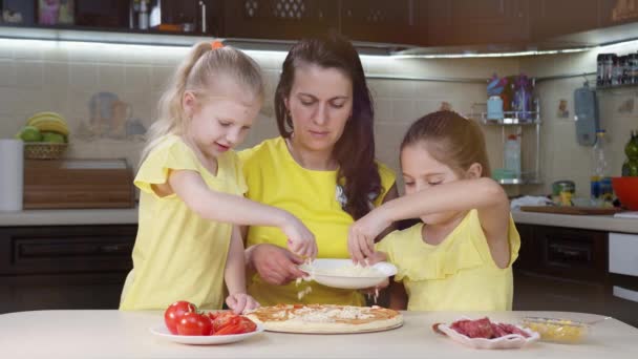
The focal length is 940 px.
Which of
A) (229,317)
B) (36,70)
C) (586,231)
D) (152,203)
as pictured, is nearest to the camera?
(229,317)

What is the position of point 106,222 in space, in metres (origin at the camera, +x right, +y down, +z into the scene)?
(-0.79, 0.16, 3.52)

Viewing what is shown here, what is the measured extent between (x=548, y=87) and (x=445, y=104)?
1.76 feet

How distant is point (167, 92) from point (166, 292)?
1.64 feet

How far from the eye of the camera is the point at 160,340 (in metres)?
1.62

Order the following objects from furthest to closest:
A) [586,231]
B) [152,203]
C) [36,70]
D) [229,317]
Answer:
[36,70] → [586,231] → [152,203] → [229,317]

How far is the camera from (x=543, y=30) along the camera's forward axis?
13.7 feet

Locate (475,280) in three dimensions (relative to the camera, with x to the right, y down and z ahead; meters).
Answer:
(0.36, 0.23, 2.18)

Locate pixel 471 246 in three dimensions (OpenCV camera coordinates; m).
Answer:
(0.36, 0.16, 2.20)

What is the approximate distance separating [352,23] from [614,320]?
8.19 feet

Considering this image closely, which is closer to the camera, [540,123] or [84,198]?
[84,198]

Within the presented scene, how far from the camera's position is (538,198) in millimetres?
4121

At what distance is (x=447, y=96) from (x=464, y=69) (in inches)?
6.2

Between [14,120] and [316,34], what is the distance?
1.36 m

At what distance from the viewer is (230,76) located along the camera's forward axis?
7.16 feet

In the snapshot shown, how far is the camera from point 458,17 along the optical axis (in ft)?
14.1

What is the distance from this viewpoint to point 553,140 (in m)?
4.57

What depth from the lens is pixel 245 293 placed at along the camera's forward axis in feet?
7.20

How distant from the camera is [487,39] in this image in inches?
169

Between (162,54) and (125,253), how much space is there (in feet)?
3.58

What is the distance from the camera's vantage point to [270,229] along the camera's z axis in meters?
2.42

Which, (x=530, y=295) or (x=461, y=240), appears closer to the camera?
(x=461, y=240)
